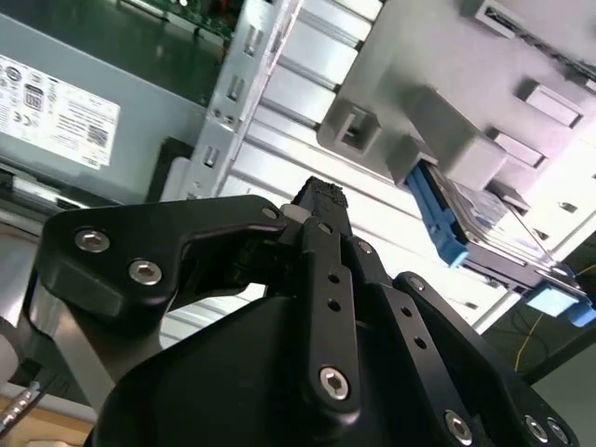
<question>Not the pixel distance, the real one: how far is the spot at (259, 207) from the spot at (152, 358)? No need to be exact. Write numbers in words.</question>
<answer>six centimetres</answer>
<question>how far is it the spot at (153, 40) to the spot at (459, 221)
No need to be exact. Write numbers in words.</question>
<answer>twenty-four centimetres</answer>
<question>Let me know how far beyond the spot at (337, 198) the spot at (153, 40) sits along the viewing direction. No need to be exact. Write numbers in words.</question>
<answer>nine centimetres</answer>
